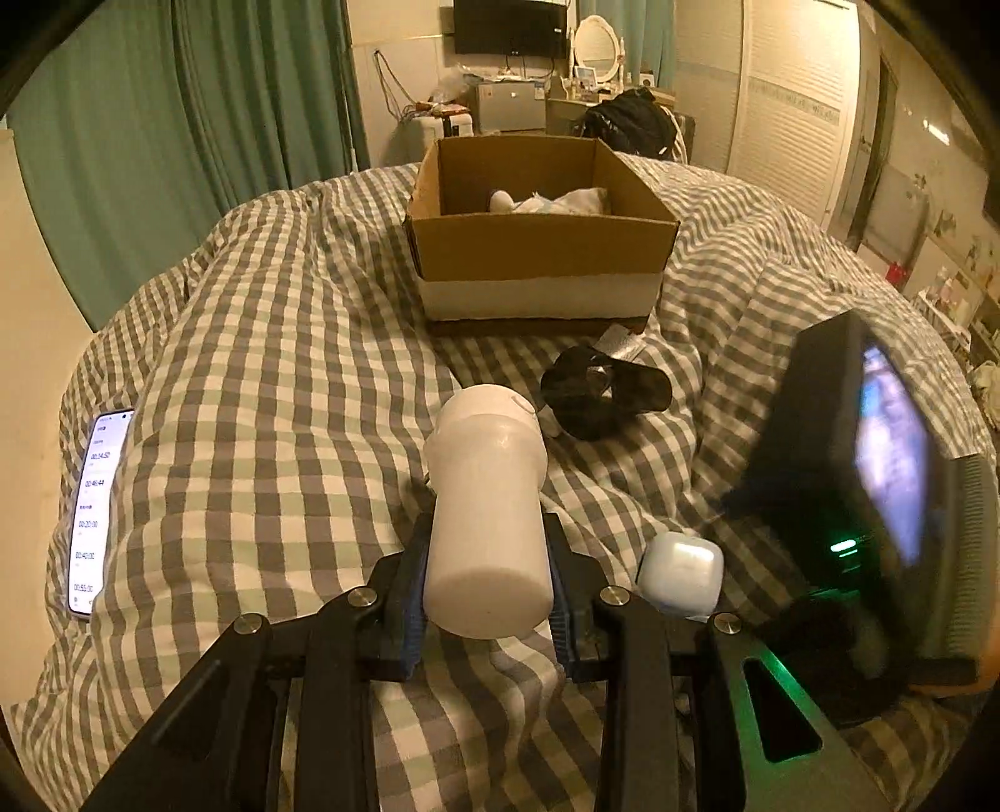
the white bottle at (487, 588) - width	30 mm
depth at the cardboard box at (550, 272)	250 mm
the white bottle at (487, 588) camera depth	83 mm
